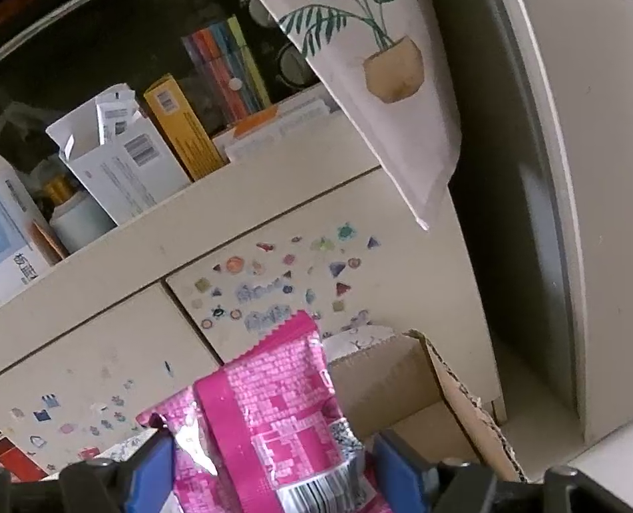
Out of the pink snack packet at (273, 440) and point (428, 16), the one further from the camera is point (428, 16).
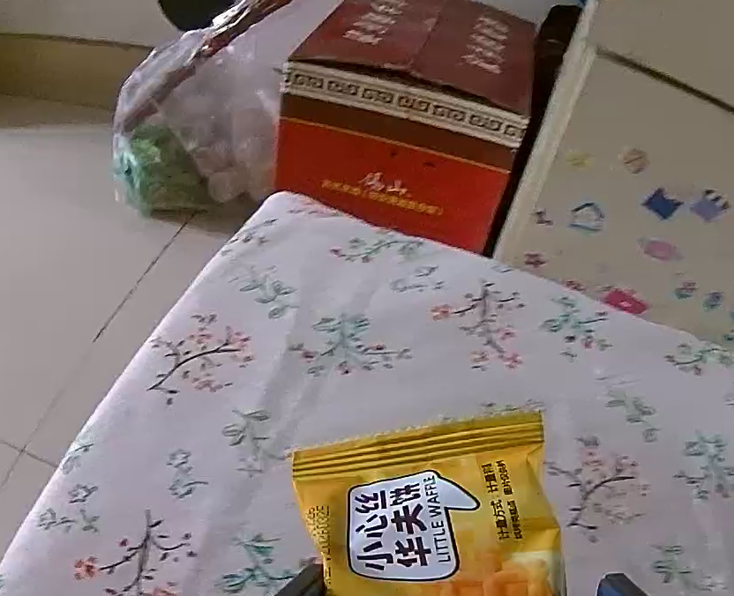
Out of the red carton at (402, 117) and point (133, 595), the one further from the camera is the red carton at (402, 117).
